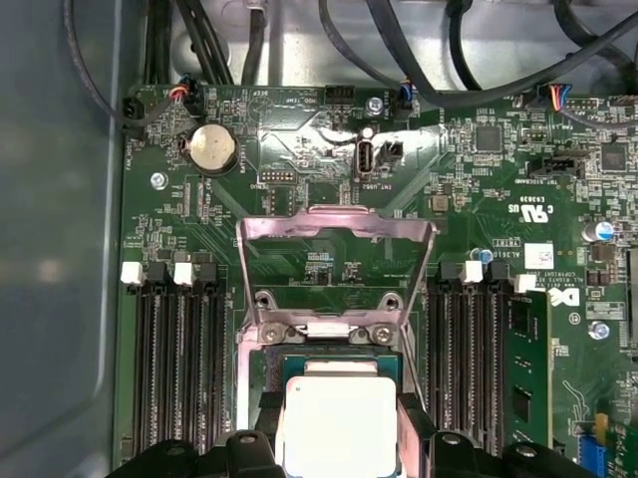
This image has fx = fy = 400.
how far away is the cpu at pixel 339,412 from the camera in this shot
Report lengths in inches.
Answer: 5.8 inches
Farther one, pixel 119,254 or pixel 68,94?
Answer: Pixel 119,254
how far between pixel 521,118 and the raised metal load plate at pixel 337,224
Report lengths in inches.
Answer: 3.9 inches
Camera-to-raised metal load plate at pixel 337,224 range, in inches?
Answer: 6.8 inches
